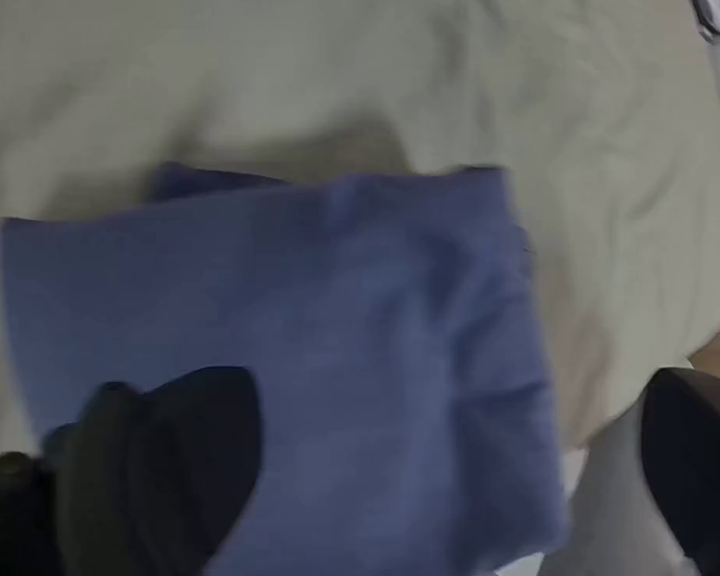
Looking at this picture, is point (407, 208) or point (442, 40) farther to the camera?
point (442, 40)

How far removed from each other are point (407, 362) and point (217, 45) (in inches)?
6.66

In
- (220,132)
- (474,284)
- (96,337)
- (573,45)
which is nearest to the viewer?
(96,337)

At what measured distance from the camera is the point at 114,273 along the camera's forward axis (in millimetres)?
155

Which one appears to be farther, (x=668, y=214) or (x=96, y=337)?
(x=668, y=214)

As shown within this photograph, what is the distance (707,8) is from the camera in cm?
40.5

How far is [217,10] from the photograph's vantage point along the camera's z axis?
17.1 centimetres

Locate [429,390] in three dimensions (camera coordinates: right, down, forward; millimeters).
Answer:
(32, 52, 217)

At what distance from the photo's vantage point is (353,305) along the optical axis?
195mm

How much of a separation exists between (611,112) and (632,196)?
2.99 inches

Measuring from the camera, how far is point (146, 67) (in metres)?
0.16

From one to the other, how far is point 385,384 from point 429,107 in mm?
146

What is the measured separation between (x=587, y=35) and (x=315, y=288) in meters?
0.30

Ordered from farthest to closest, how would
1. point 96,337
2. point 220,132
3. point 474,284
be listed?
point 474,284 > point 220,132 > point 96,337

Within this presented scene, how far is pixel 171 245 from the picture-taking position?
6.42 inches

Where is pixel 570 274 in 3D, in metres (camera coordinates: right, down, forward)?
(0.146, -0.005, 0.288)

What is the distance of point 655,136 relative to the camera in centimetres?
34.3

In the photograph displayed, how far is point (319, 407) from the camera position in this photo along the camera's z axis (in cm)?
19.2

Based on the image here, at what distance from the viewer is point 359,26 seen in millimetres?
201

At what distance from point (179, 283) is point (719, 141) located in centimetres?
63.6

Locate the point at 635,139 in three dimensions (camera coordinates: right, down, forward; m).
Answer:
(0.244, -0.124, 0.324)

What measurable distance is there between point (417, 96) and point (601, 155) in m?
0.18

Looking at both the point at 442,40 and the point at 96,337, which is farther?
the point at 442,40
